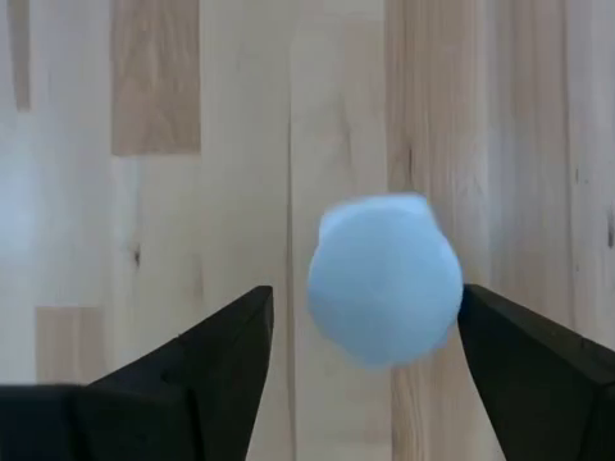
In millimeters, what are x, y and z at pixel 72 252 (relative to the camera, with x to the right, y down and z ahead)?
(-116, 11, 210)

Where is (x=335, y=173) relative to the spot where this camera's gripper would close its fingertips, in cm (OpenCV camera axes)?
(-0.4, -4.5, 7.9)

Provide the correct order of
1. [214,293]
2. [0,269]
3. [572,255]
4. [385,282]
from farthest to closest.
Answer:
1. [0,269]
2. [214,293]
3. [572,255]
4. [385,282]

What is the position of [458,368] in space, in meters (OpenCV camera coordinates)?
(0.066, 0.060, 0.177)

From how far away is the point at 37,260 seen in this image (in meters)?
0.21

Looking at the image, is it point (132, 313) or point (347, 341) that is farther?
point (132, 313)

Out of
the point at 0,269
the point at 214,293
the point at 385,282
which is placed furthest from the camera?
the point at 0,269

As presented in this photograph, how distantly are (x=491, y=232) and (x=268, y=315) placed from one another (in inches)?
4.74

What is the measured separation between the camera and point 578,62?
16.9 cm

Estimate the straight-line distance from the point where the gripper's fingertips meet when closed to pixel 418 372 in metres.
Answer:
0.09

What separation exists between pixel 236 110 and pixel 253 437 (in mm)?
153

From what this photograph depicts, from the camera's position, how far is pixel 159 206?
0.663 ft

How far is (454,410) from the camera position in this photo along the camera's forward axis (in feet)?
0.58

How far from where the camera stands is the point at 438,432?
7.01 inches

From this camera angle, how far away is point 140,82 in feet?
0.67

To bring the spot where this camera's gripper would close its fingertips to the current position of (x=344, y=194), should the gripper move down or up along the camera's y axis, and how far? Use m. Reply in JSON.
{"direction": "up", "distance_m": 0.036}

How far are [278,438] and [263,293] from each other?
0.12 metres

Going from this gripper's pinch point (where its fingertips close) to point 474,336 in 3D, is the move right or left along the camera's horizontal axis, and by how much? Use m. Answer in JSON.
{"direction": "right", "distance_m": 0.022}

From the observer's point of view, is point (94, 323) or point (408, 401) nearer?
point (408, 401)

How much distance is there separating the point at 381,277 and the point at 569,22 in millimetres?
157

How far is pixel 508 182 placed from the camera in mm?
174

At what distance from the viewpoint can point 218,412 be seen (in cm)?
6.8

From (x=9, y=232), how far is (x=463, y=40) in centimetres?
23.8

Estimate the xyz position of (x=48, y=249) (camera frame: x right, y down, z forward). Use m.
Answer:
(-0.130, 0.009, 0.212)

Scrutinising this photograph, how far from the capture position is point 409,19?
0.18m

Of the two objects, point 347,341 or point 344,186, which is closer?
point 347,341

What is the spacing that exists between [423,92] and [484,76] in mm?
27
